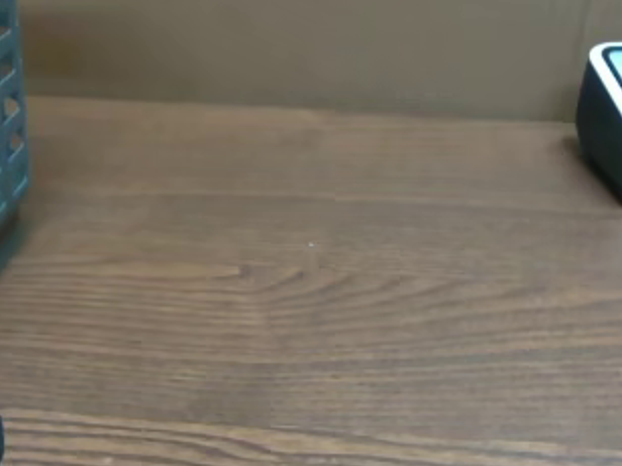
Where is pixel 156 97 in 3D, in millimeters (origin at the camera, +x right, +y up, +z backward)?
(-154, 136, -656)

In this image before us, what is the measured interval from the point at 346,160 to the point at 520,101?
0.627 feet

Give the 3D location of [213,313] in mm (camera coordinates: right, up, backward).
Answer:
(-55, -45, -376)

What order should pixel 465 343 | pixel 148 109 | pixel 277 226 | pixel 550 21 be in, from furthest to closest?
pixel 148 109 > pixel 550 21 > pixel 277 226 > pixel 465 343

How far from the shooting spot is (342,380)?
33.4 cm

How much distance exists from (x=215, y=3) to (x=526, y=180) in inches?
12.61

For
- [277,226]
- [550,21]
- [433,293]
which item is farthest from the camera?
[550,21]

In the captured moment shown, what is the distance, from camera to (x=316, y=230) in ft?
1.463

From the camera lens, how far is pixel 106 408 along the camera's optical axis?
1.047 ft

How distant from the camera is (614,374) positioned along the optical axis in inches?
13.18

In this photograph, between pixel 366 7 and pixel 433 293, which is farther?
pixel 366 7

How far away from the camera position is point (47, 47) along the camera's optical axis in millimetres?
642

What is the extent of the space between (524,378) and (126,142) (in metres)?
0.380

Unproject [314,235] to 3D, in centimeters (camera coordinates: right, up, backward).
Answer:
(0.2, -0.1, -44.4)

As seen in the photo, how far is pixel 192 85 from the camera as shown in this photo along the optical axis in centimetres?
64.2

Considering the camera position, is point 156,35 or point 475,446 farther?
point 156,35

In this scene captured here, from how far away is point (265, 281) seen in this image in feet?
1.316

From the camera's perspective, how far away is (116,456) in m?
0.296

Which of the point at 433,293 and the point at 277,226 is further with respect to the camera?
the point at 277,226

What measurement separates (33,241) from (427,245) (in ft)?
0.847

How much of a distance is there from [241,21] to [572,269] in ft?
1.216

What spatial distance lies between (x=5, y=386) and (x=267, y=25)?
0.395 m

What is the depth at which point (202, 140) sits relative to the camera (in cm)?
56.4
